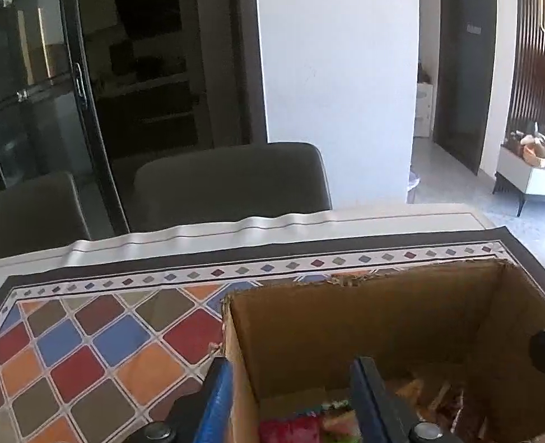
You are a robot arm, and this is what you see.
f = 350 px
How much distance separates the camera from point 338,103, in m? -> 1.242 meters
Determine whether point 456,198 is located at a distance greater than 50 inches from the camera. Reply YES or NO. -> YES
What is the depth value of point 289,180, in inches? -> 24.9 inches
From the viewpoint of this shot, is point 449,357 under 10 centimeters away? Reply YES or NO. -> NO
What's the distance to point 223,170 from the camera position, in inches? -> 24.8 inches
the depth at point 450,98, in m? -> 2.959 meters
